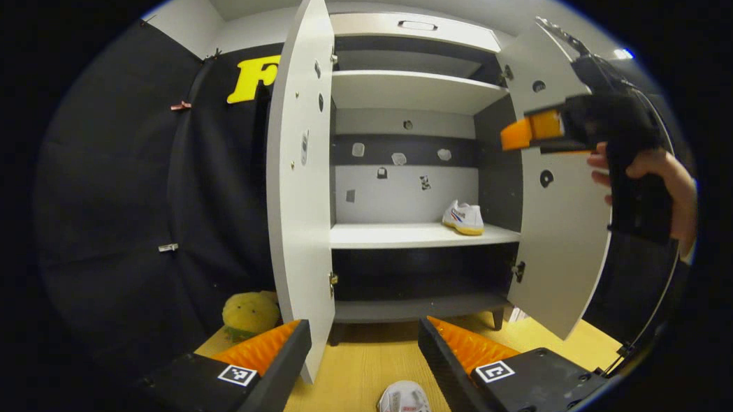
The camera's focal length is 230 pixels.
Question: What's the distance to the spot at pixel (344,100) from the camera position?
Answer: About 60.2 cm.

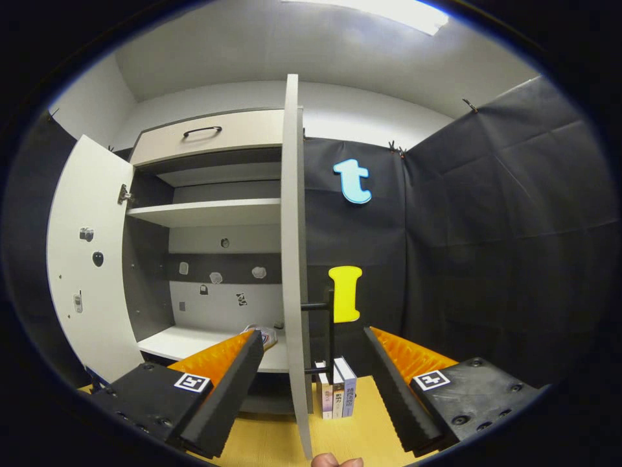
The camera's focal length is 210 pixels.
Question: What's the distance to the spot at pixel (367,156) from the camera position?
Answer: About 110.2 cm.

